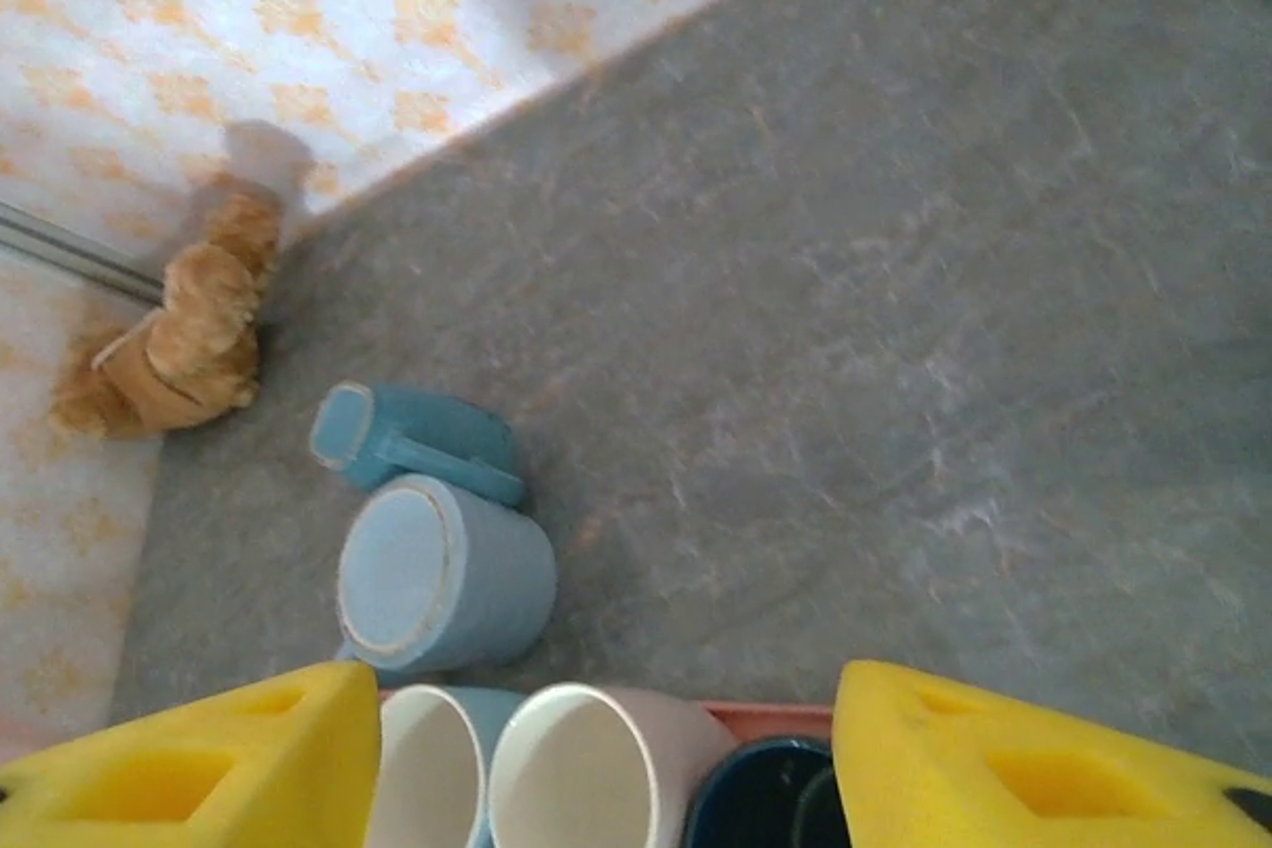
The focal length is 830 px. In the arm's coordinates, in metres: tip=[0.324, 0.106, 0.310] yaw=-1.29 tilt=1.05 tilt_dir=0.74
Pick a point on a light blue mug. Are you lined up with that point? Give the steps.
Light blue mug: at (450, 581)
Where the gripper would land if lowered vertically: (1081, 749)
Error right in the image ≈ -0.251 m
Error up in the image ≈ 0.080 m
Image right, in the arm's axes = (cos(yaw), sin(yaw)) = (cos(-1.29), sin(-1.29)) = (0.277, -0.961)
Image up, in the arm's axes = (-sin(yaw), cos(yaw)) = (0.961, 0.277)
Move = error right * image right + error up * image up = -0.251 * (0.277, -0.961) + 0.080 * (0.961, 0.277) = (0.007, 0.263) m
Target = tip + move = (0.324, 0.106) + (0.007, 0.263) = (0.331, 0.369) m
Distance to move = sqrt(0.007^2 + 0.263^2) = 0.263 m
Lined up (within 0.02 m)? 0.263 >= 0.02, so no
